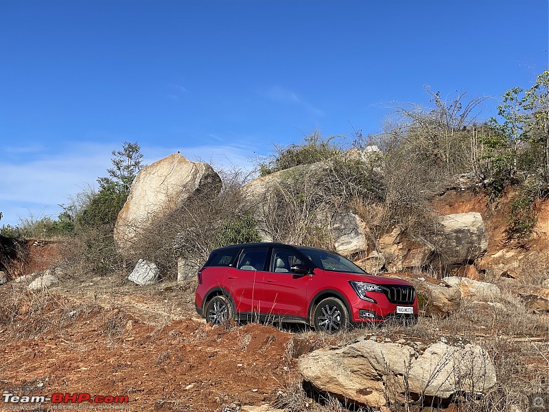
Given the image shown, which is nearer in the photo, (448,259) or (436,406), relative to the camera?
(436,406)

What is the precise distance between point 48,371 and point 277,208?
10792 millimetres

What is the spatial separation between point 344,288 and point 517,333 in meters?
3.04

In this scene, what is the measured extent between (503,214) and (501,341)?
13944 millimetres

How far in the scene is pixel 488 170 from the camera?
20.2 meters

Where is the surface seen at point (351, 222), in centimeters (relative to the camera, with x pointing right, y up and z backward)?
(240, -51, -1602)

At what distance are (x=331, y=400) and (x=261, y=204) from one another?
41.5 ft

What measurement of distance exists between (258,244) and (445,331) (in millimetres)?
3673

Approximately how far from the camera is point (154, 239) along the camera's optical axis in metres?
17.5

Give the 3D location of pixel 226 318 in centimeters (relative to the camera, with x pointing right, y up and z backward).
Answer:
(-88, -209, -944)

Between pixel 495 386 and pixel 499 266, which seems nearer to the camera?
pixel 495 386

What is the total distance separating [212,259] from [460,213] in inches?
441

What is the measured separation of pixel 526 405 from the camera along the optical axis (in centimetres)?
463

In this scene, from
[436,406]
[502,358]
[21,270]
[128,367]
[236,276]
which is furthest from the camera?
[21,270]

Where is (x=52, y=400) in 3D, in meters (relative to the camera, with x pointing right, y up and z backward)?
(-2.43, -2.13, -5.58)

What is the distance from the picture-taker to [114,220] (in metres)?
22.1

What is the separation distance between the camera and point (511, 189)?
64.3ft

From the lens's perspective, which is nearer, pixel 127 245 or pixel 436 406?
pixel 436 406

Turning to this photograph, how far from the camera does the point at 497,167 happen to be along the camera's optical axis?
19.7 meters

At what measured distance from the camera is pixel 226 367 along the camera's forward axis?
6.44 metres

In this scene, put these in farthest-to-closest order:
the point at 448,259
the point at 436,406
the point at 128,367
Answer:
the point at 448,259
the point at 128,367
the point at 436,406

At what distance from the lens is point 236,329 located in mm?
8453

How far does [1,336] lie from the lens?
938cm
